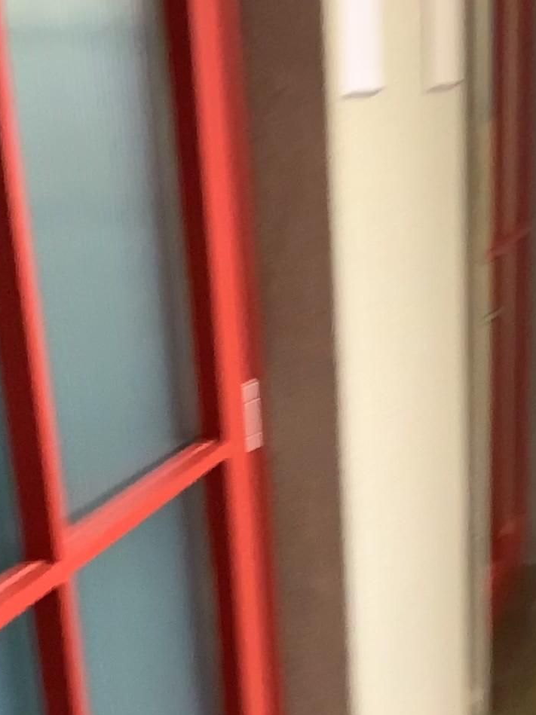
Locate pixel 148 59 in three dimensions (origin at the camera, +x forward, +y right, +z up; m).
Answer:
(1.36, -0.13, 0.32)

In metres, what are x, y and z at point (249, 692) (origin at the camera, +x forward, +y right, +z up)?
(1.63, -0.03, -0.46)

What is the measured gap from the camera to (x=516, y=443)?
11.7 ft

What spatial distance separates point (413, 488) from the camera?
7.23 feet

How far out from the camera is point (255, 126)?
1561 millimetres

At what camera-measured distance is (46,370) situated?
5.25ft

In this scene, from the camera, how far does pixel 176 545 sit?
1.64 metres

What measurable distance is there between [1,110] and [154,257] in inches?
17.4

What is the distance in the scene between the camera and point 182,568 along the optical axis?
160 centimetres

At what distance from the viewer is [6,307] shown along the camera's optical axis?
104 cm

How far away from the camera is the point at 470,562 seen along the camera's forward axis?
9.12 ft

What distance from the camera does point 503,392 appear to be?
135 inches

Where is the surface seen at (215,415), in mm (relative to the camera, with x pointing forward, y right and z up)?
(1521, -65, -73)
